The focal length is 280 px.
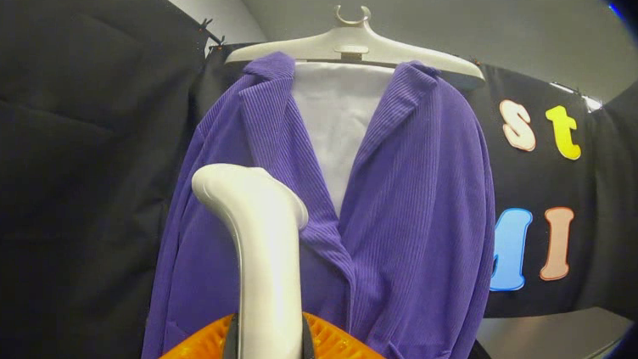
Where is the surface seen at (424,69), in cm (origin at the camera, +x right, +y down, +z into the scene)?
(13.1, -15.0, 29.2)

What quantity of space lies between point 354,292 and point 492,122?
96.1 centimetres

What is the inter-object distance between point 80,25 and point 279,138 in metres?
0.778

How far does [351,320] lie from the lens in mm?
213

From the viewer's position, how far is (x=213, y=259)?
0.826 feet

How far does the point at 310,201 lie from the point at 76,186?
2.123ft

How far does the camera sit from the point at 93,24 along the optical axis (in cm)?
47.9

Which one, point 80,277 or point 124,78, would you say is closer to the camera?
point 80,277

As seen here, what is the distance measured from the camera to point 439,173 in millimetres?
261

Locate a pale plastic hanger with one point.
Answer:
[353,44]

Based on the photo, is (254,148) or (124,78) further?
(124,78)

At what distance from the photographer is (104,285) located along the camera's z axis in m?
0.535

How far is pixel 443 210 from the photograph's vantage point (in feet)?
0.831

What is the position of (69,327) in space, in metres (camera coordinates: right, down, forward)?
(-0.649, 0.459, 0.410)

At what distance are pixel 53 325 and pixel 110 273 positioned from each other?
27.1cm

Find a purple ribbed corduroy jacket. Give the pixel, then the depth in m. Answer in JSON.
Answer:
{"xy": [396, 218], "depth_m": 0.247}

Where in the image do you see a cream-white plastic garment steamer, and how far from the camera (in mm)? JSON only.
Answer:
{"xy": [265, 286], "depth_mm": 112}

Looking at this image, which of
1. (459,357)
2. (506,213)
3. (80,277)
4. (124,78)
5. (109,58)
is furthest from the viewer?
(506,213)

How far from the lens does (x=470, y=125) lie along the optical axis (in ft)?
0.922

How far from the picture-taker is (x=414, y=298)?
0.226 m
